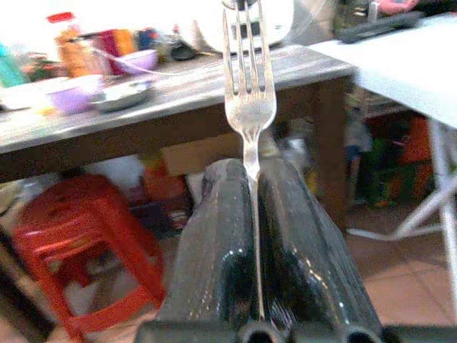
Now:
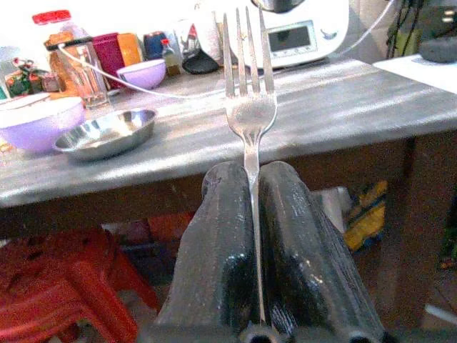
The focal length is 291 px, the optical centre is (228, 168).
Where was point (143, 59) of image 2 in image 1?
[138, 49]
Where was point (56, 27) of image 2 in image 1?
[64, 25]
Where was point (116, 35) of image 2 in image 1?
[115, 31]
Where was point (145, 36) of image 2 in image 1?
[139, 32]
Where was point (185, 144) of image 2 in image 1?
[174, 97]
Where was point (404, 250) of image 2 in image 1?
[320, 165]
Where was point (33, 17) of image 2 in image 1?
[47, 17]
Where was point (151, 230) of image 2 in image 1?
[149, 192]
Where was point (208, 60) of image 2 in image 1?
[189, 49]
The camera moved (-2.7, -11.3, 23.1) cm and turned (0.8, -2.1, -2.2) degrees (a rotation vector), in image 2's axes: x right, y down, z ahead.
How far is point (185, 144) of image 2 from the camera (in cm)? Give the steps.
In image 1: (174, 97)
Lens distortion: small
Corrected for the turn = (174, 97) rotated by (-0.8, 2.1, 2.2) degrees = (188, 100)
Shift in y = 100 - 144 = -44 px
Pixels from centre = 100 - 168 = -68 px
Depth = (focal length * move down - pixels from centre * move ahead) / shift = (291 * (-11.3) - (-68) * 23.1) / (-44) = (-3288.3 - (-1570.8)) / (-44) = -1717.5 / (-44) = 39.0 cm
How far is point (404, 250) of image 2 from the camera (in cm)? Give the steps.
In image 1: (320, 165)
Lens distortion: small
Corrected for the turn = (320, 165) rotated by (-0.8, 2.1, 2.2) degrees = (332, 173)
Shift in y = 173 - 250 = -77 px
Pixels from centre = 173 - 168 = 5 px
Depth = (focal length * move down - pixels from centre * move ahead) / shift = (291 * (-11.3) - 5 * 23.1) / (-77) = (-3288.3 - 115.5) / (-77) = -3403.8 / (-77) = 44.2 cm
